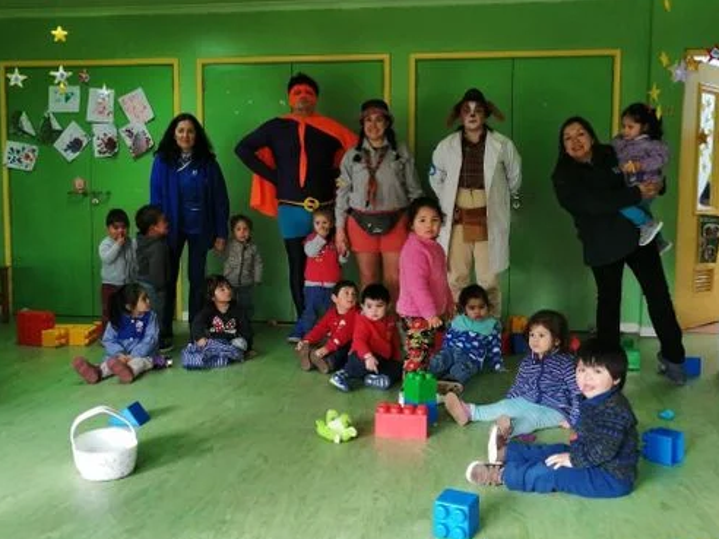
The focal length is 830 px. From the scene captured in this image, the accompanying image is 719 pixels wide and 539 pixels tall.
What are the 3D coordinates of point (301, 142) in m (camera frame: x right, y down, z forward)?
(-0.39, -0.86, 5.58)

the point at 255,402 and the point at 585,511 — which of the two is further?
the point at 255,402

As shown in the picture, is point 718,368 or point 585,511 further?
point 718,368

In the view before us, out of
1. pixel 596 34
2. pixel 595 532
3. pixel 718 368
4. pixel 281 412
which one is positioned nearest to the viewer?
pixel 595 532

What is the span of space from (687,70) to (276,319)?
3512 millimetres

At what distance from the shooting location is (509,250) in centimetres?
586

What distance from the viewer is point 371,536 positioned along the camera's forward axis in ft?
8.81

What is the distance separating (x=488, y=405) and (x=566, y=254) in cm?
244

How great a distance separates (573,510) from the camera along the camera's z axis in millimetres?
2883

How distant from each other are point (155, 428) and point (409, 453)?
46.8 inches

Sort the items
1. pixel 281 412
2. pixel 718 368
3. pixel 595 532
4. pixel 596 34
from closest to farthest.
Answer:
pixel 595 532 < pixel 281 412 < pixel 718 368 < pixel 596 34

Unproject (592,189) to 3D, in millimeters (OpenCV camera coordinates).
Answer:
(1246, -430, 4419)

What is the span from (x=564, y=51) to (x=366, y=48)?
1453 mm

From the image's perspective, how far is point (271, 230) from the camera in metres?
6.44

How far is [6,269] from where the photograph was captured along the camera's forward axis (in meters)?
6.55

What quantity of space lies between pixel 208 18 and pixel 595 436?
15.4ft

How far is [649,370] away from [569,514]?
2.35 meters

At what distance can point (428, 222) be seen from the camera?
4484 millimetres

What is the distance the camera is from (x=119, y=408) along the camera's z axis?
4.14 m

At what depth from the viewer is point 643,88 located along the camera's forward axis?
589 centimetres

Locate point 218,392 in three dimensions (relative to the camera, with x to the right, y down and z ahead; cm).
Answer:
(-75, 66, 446)

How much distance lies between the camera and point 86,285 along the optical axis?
6.76 metres
